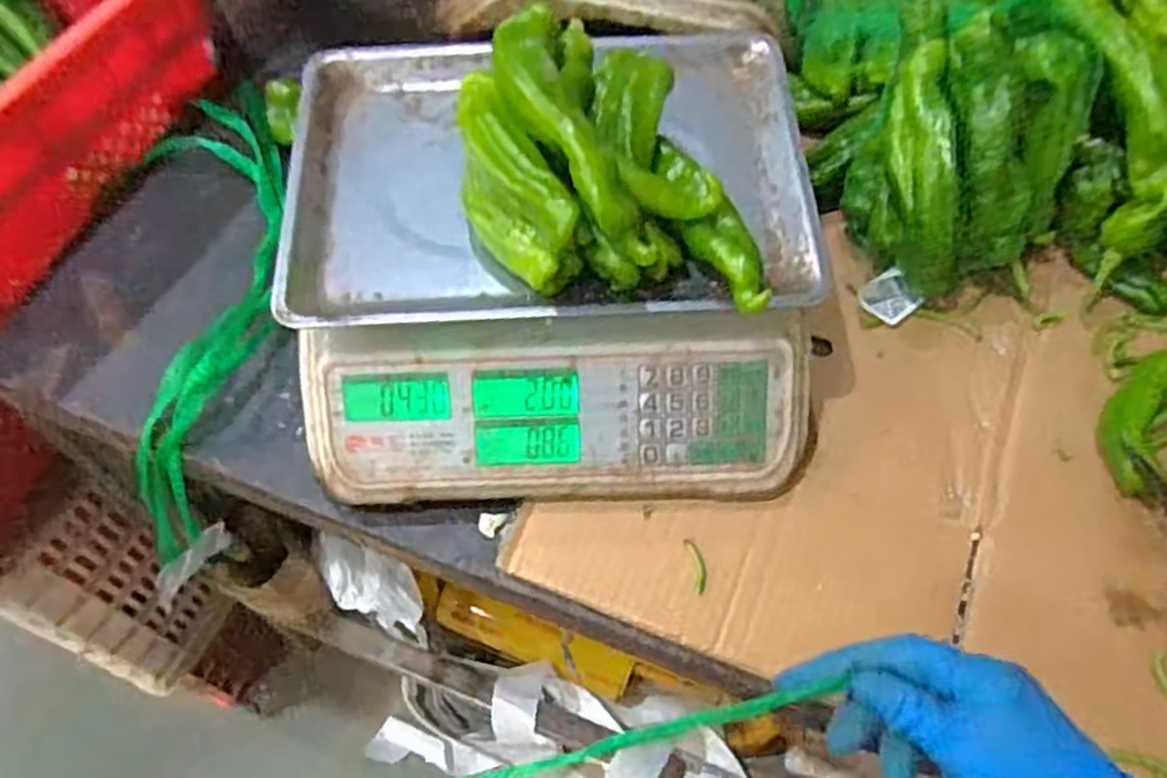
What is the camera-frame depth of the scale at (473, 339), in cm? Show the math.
Edge pixels: (272, 280), (827, 280)
Actual size across the view: about 38.6 cm
Apparent size = 827 - 272 = 555 px
Focal length: about 820 px
Depth = focal length * actual size / apparent size = 820 * 38.6 / 555 = 57.0 cm
